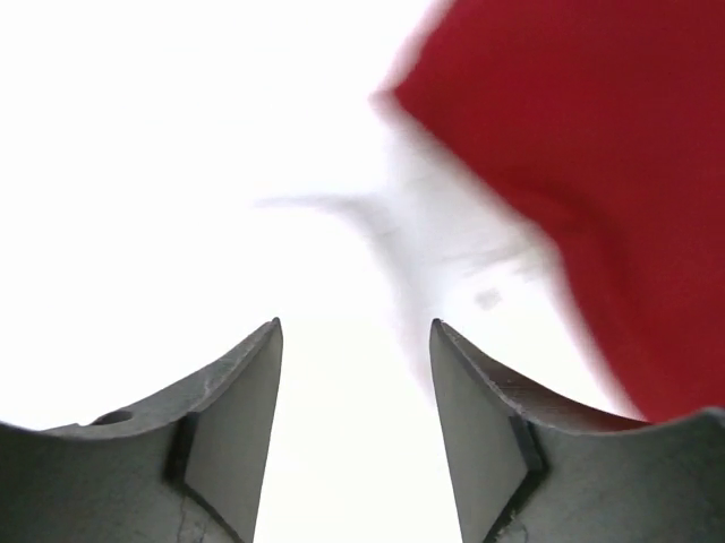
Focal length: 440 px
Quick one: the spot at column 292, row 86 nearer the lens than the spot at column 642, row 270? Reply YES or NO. NO.
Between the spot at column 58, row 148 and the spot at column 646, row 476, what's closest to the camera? The spot at column 646, row 476.
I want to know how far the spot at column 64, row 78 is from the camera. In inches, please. 9.8 in.
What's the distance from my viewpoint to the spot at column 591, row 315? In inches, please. 6.9 in.
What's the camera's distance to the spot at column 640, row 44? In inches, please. 5.7 in.
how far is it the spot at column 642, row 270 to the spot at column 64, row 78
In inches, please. 12.1 in.
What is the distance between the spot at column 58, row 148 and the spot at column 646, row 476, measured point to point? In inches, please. 12.0 in.
